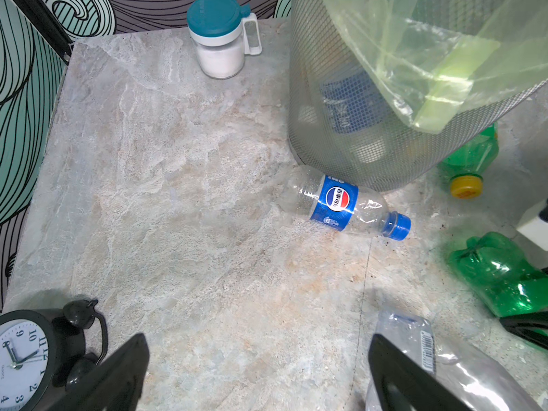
Operator: In the camera's view, shifting the gripper which way, left or right, would narrow the sideways gap to the Pepsi-labelled bottle at (318, 197)? Format: JSON
Robot: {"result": "right"}
Operator: To find the teal lid at (213, 16) in the image after spotting the black alarm clock at (24, 361), should I look left or right? Format: JSON
Robot: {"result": "right"}
Operator: Does dragging the black alarm clock at (24, 361) leftward take it away from the middle of the image? Format: JSON
Robot: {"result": "yes"}
Operator: Suppose an object were set at the exact midpoint of the Pepsi-labelled bottle at (318, 197) and the teal lid at (213, 16). Would it show up right of the Pepsi-labelled bottle at (318, 197) in the image? Format: JSON
Robot: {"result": "no"}
